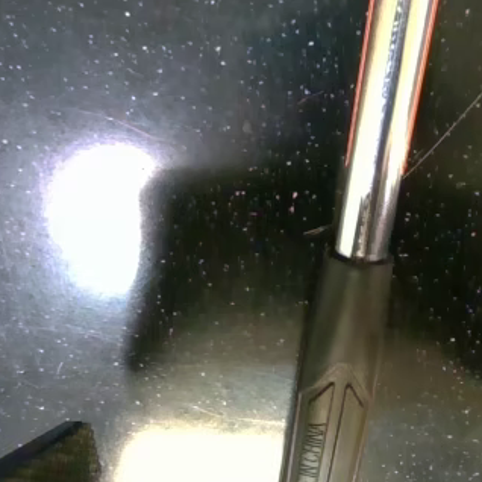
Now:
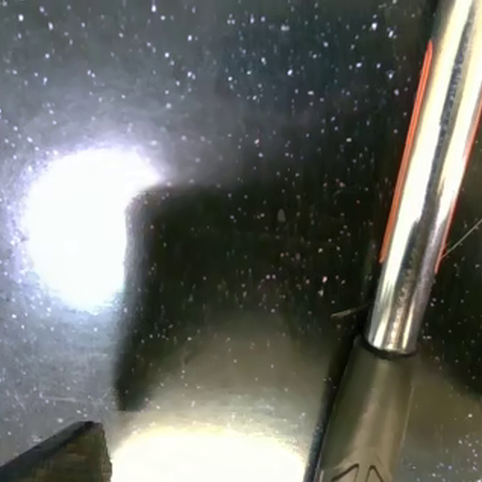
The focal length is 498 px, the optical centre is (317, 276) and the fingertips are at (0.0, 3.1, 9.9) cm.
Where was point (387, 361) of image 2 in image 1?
[357, 270]
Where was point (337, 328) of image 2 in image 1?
[311, 248]
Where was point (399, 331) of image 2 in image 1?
[367, 236]
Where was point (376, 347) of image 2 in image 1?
[345, 256]
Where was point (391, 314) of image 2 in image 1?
[358, 218]
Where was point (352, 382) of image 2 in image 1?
[324, 296]
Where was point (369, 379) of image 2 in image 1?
[340, 290]
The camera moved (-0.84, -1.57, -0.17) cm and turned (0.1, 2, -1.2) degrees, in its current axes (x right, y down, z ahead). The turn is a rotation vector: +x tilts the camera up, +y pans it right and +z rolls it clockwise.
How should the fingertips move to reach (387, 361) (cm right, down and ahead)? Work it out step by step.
Match in image 1: (357, 270)
Lens distortion: small
Corrected for the turn = (357, 270) rotated by (-0.1, -2, 1.2) degrees = (340, 272)
Shift in y = 272 - 361 = -89 px
Pixels from centre = 272 - 276 = -4 px
Depth = (focal length * move down - pixels from centre * move ahead) / shift = (498 * (-1.57) - (-4) * (-0.17)) / (-89) = (-781.86 - 0.68) / (-89) = -782.54 / (-89) = 8.8 cm
Right of the camera = (x - centre x) * depth / focal length = (387 - 317) * 8.8 / 498 = 1.2 cm
Down from the camera = (y - centre y) * depth / focal length = (361 - 276) * 8.8 / 498 = 1.5 cm
From the fingertips = (right, down, depth) - fingertips = (1.2, 1.5, 8.8) - (0.0, 3.1, 9.9) = (1.2, -1.6, -1.1) cm
Would closing now pinch that exact spot? no
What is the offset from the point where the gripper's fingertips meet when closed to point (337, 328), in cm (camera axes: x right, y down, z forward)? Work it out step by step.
Match in image 1: (311, 248)
Lens distortion: small
Corrected for the turn = (311, 248) rotated by (-0.1, -2, 1.2) degrees = (294, 249)
Shift in y = 249 - 328 = -79 px
Pixels from centre = 249 - 276 = -27 px
Depth = (focal length * move down - pixels from centre * move ahead) / shift = (498 * (-1.57) - (-27) * (-0.17)) / (-79) = (-781.86 - 4.59) / (-79) = -786.45 / (-79) = 10.0 cm
Right of the camera = (x - centre x) * depth / focal length = (337 - 317) * 10.0 / 498 = 0.4 cm
Down from the camera = (y - centre y) * depth / focal length = (328 - 276) * 10.0 / 498 = 1.0 cm
From the fingertips = (right, down, depth) - fingertips = (0.4, 1.0, 10.0) - (0.0, 3.1, 9.9) = (0.4, -2.1, 0.1) cm
Would closing now pinch that exact spot? maybe
